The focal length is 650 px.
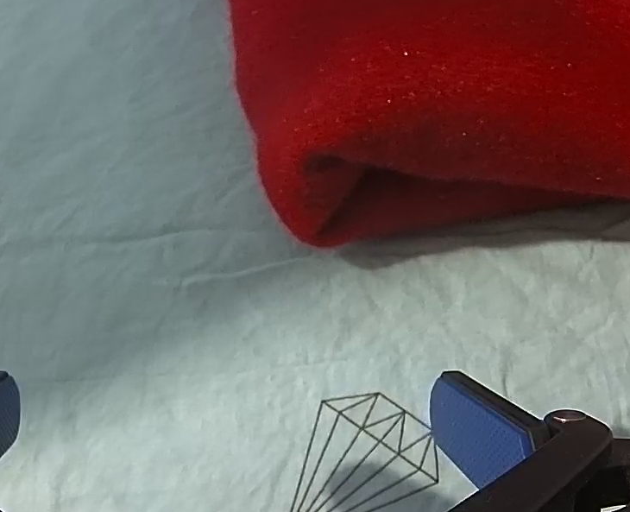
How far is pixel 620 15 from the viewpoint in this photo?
0.707 ft

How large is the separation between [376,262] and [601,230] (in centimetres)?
10.5

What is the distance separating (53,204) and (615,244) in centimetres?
25.3

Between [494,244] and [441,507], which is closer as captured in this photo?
[441,507]

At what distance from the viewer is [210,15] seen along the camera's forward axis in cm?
34.5

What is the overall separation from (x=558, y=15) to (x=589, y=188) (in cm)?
6.5

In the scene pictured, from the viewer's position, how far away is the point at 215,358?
9.50 inches

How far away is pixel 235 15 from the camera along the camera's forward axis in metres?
0.25

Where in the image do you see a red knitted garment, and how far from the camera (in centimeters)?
(463, 31), 20.9 centimeters

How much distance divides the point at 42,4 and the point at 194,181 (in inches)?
7.19

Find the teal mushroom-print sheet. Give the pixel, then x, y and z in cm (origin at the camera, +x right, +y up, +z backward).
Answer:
[48, 66], at (-14.5, 10.5, -32.7)

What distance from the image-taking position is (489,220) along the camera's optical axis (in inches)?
10.72

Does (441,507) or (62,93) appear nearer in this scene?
(441,507)

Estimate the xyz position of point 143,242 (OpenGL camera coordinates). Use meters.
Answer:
(-0.072, 0.006, -0.268)

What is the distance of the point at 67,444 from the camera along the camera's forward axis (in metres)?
0.22

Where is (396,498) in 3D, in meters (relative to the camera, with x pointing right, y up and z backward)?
(0.030, -0.084, -0.215)

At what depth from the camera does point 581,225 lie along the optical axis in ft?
0.89

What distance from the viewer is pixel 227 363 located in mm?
241
